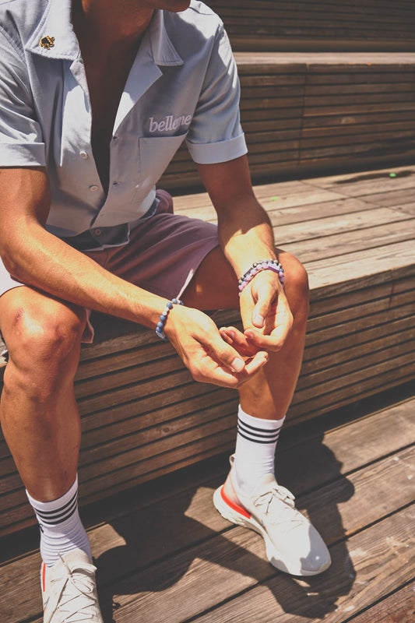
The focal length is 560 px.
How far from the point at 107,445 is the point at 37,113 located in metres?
0.81

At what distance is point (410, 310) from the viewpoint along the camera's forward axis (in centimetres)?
192

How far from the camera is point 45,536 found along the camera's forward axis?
1205mm

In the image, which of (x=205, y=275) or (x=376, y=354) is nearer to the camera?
(x=205, y=275)

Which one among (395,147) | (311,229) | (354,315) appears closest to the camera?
(354,315)

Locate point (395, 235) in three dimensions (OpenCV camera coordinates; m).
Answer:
(0.69, -0.28, 2.08)

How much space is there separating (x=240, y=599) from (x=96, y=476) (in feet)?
1.54

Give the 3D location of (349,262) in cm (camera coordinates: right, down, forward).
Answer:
(46, -16, 183)

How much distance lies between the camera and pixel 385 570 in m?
1.35

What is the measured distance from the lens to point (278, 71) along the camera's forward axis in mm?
2639

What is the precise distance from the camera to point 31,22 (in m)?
1.07

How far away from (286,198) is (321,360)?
1007 mm

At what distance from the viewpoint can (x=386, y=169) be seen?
3.09 meters

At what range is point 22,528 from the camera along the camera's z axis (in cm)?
141

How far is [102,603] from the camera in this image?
1253 mm

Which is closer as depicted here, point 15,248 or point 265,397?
point 15,248

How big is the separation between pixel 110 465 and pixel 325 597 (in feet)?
2.00

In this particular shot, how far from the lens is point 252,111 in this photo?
265 cm

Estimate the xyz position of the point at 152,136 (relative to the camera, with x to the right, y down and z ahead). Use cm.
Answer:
(-12, -40, 128)

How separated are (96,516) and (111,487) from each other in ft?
0.28

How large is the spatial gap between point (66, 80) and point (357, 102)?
2183mm

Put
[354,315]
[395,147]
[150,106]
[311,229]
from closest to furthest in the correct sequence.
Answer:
[150,106]
[354,315]
[311,229]
[395,147]

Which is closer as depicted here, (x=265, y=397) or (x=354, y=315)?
(x=265, y=397)
